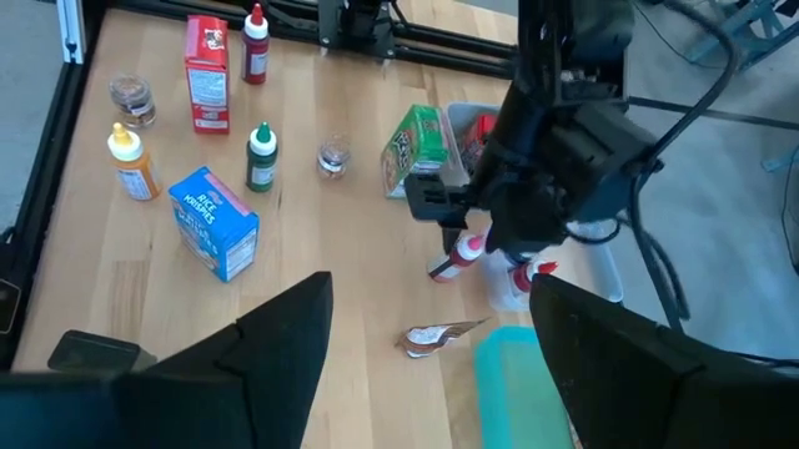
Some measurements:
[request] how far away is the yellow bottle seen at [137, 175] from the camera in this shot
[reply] 417 mm
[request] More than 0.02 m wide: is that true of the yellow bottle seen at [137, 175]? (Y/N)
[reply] Y
